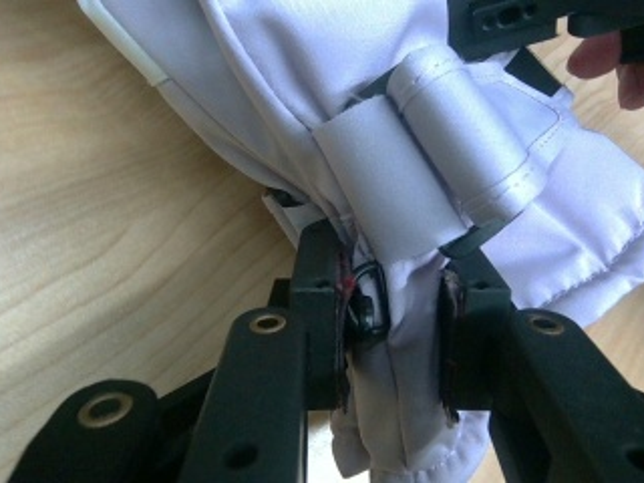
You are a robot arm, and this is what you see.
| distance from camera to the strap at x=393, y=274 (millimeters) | 81 |
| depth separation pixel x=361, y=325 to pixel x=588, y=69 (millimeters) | 55 |
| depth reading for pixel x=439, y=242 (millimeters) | 73 |
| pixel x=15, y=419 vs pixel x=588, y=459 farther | pixel x=15, y=419 |
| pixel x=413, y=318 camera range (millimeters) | 85 |
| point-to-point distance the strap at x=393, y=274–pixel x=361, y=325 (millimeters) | 12 |
